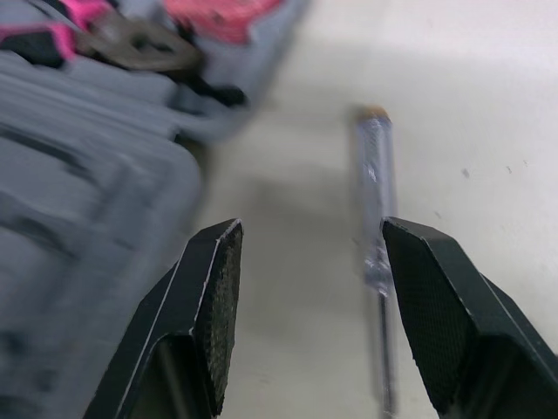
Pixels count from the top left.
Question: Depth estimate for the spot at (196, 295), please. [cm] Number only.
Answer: 6.3

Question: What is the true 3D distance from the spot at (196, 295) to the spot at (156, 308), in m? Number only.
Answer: 0.008

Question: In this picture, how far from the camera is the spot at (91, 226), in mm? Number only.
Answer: 132

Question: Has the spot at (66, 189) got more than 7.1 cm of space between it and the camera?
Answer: Yes

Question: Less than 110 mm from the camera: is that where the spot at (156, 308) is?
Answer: Yes

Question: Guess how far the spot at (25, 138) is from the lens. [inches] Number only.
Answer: 5.5

